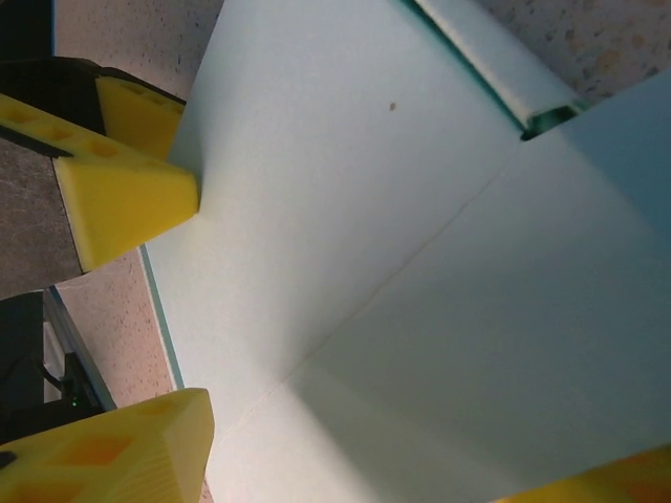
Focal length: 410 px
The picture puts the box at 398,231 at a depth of 76 mm.
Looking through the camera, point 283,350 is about 106 mm away.
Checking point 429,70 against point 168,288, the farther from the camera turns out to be point 168,288.
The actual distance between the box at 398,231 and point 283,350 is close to 49 mm.
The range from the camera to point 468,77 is 64 mm.
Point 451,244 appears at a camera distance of 68 mm.
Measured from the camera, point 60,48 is 486 mm away.
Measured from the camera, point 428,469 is 73 mm away.
